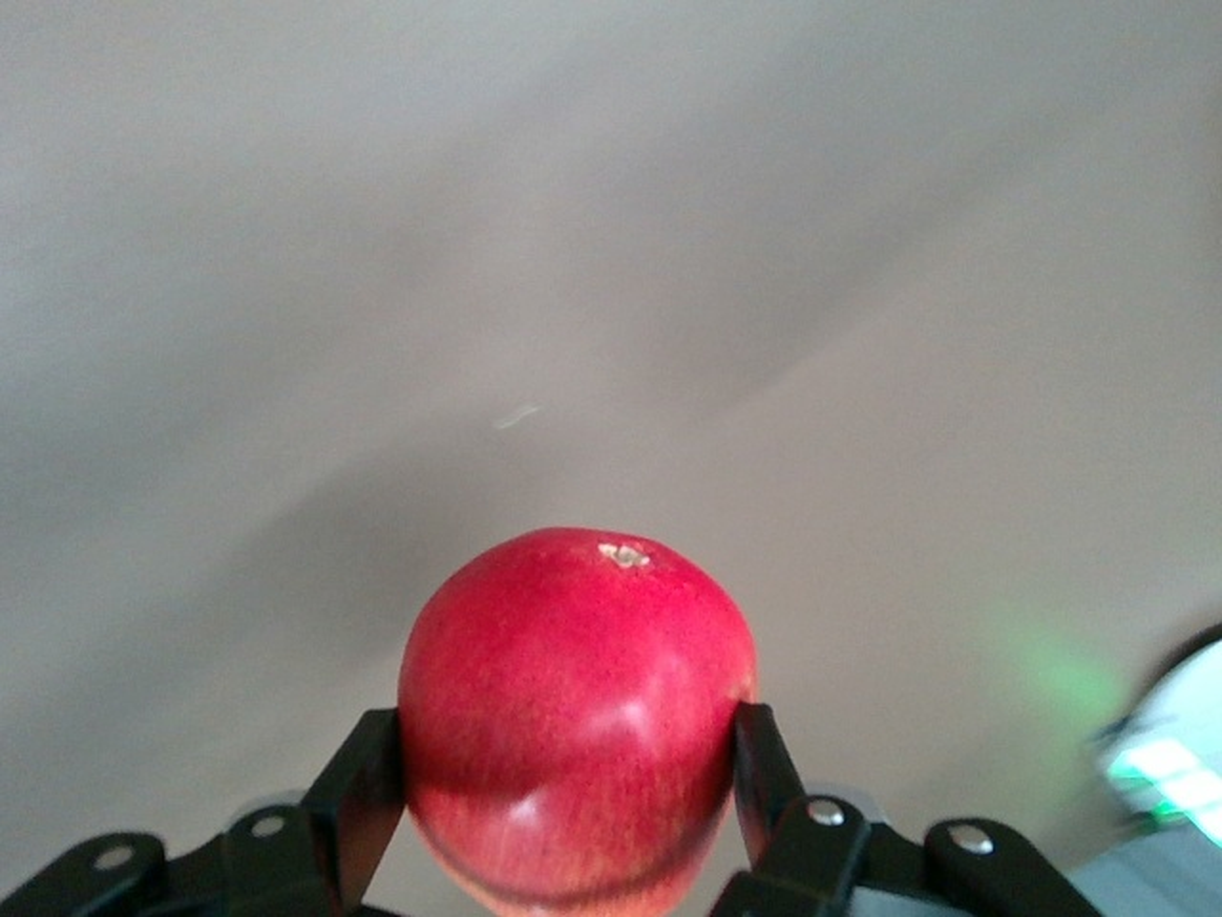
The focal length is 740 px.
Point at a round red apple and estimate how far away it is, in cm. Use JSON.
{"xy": [579, 667], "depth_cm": 12.2}
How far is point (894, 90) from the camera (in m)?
0.275
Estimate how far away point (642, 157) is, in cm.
26.3
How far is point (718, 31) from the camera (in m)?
0.249
